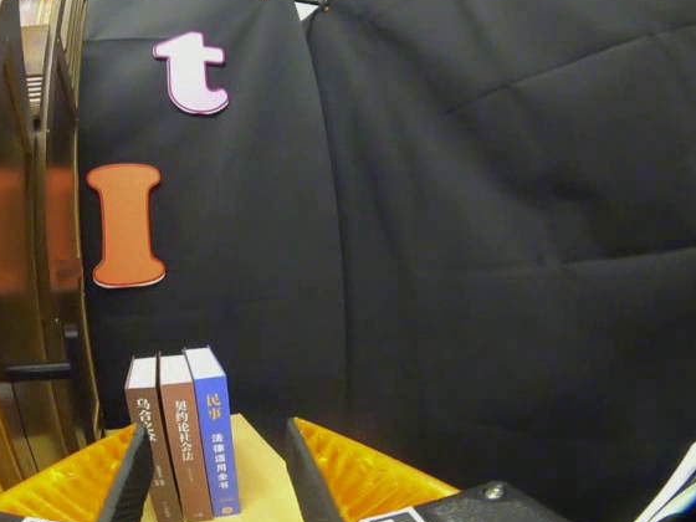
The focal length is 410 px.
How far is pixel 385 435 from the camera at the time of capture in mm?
966

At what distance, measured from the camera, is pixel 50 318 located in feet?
1.043

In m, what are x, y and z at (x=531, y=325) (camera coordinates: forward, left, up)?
(0.697, -0.361, -0.135)

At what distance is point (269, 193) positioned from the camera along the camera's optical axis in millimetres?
989

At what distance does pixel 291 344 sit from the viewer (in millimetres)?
996

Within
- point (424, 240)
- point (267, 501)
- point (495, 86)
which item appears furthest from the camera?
point (424, 240)

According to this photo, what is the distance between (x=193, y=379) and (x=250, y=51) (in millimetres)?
1043

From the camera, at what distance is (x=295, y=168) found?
40.47 inches

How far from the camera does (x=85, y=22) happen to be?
0.709 meters

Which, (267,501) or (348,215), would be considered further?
(348,215)

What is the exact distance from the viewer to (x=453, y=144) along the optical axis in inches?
32.73

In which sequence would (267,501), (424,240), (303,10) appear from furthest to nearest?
(303,10) → (424,240) → (267,501)

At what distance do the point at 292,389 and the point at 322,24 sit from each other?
128.8 centimetres

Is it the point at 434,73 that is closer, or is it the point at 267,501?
the point at 267,501

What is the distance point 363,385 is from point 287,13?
1329mm

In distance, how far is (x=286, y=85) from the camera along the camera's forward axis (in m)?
1.043

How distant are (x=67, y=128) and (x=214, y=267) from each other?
511mm

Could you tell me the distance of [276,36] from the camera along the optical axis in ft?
3.464

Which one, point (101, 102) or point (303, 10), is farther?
point (303, 10)

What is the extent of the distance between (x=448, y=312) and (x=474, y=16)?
733mm

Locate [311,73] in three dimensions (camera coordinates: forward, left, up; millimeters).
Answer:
(1087, 72, 636)

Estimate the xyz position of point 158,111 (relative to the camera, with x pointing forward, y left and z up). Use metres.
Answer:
(0.852, 0.455, 0.436)

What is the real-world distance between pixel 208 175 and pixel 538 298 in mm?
808
